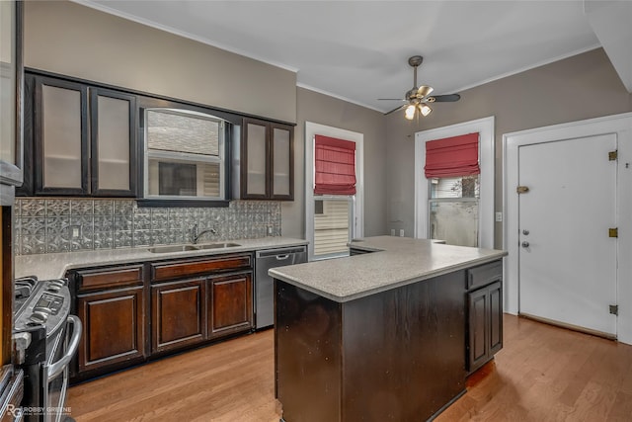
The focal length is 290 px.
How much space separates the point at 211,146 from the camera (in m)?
3.17

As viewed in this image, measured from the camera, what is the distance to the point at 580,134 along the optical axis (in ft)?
10.2

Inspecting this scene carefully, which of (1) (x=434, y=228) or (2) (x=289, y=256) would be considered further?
(1) (x=434, y=228)

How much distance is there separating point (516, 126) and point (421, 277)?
9.89ft

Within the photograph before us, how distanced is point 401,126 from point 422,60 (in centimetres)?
160

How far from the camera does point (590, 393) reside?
2.09 m

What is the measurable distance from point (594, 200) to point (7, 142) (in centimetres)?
434

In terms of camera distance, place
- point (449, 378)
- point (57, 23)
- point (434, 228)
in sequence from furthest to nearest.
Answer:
1. point (434, 228)
2. point (57, 23)
3. point (449, 378)

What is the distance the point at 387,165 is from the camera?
5.14 metres

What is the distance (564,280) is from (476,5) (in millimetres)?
2951

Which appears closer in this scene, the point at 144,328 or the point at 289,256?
the point at 144,328

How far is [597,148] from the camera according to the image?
3.02 m

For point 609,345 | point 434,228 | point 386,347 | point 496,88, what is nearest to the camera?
point 386,347

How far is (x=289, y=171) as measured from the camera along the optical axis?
3.58 m

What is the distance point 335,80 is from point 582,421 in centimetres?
397

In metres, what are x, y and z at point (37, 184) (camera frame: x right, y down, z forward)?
(-2.04, -0.19, 2.15)

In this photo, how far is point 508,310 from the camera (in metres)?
3.65

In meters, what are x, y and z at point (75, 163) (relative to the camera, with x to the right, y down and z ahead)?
(-1.88, -0.37, 2.30)

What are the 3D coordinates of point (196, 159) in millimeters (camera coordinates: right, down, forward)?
(-1253, -536, 3072)

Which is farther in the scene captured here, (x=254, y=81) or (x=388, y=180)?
(x=388, y=180)

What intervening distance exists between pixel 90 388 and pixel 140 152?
190 centimetres

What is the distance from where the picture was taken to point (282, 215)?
386 cm

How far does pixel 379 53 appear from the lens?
10.6ft
